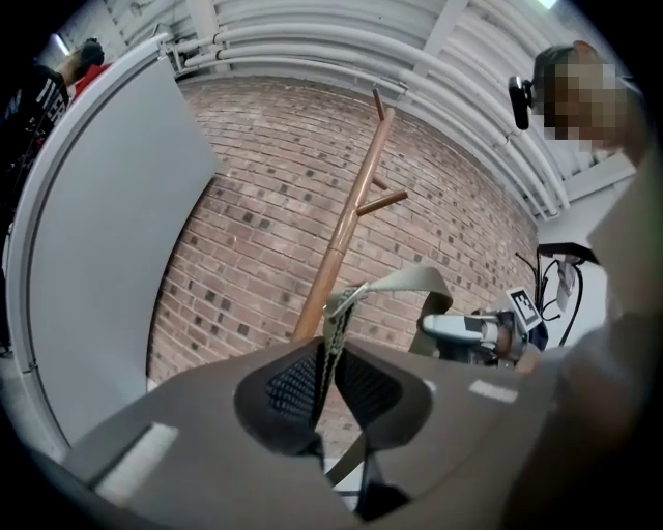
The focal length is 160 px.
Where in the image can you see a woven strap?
[335, 330]

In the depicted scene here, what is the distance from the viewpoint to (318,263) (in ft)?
1.914

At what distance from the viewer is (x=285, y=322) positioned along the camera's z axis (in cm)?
54.1

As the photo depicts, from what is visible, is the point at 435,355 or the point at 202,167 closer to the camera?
the point at 435,355

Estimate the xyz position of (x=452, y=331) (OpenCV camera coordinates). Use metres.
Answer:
(0.143, 0.080, 0.146)

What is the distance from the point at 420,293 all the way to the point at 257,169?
912mm

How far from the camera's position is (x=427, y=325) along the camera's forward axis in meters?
0.165

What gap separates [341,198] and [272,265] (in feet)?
1.288

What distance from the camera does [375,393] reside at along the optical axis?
0.208ft

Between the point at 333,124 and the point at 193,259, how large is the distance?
96.9 cm

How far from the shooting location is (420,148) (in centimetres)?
74.5

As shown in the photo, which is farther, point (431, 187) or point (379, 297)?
point (431, 187)

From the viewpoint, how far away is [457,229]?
689mm

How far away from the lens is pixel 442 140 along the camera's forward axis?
0.804 metres

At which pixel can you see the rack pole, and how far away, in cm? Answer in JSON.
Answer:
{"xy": [347, 224], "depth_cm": 25.5}

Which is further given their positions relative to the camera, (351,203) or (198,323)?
(198,323)

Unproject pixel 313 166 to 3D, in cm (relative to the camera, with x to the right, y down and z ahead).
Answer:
(-7.5, -44.5, 64.0)

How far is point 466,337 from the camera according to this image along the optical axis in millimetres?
137

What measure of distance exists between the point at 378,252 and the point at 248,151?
2.571 feet
